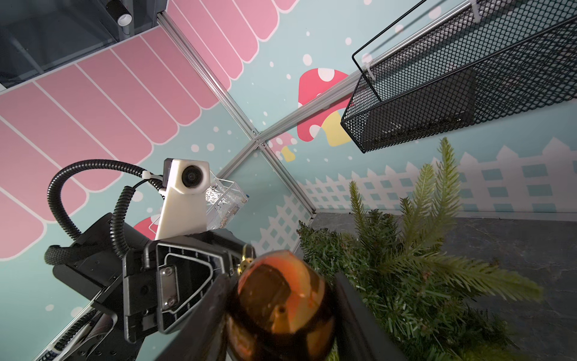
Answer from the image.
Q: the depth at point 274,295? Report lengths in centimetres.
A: About 7.7 centimetres.
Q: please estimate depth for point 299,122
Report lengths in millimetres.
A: About 713 millimetres.
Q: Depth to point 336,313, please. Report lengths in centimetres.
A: About 8.0 centimetres.
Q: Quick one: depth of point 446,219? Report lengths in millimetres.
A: About 174 millimetres.
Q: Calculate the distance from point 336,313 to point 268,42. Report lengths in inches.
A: About 25.5 inches.
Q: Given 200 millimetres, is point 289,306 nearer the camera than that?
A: Yep.
